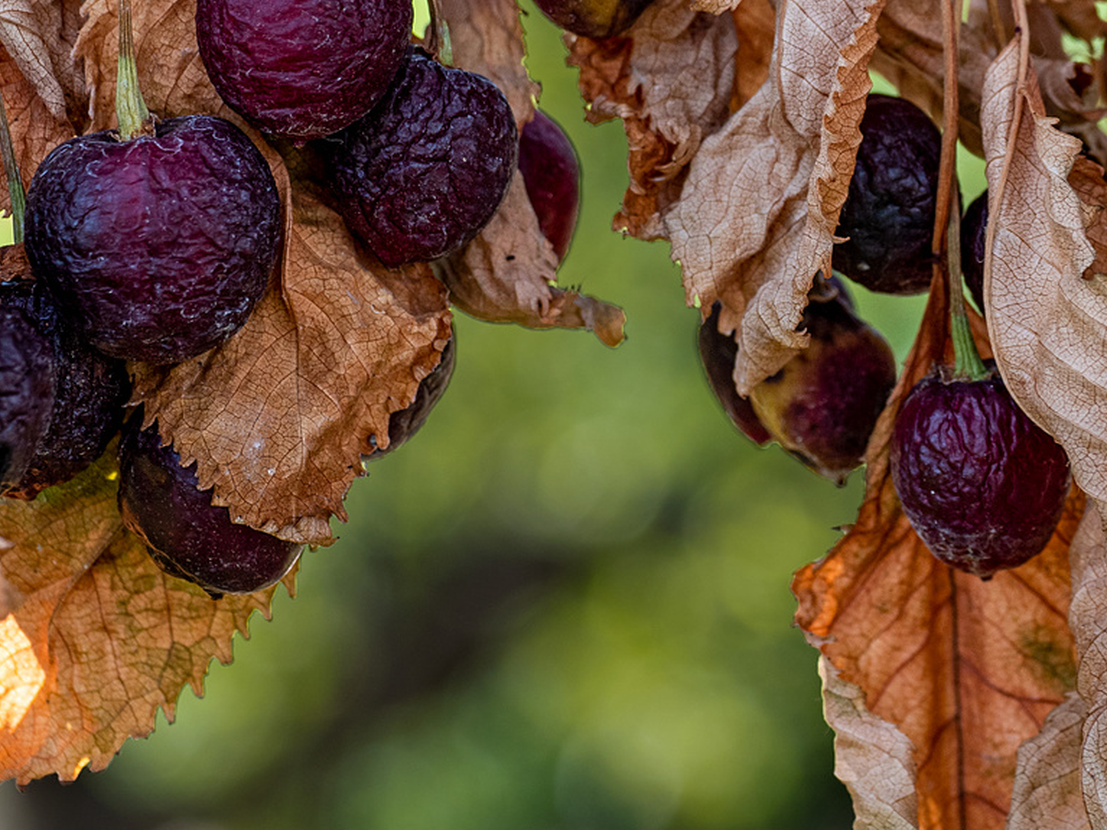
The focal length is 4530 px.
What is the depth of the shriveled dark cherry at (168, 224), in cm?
39.0
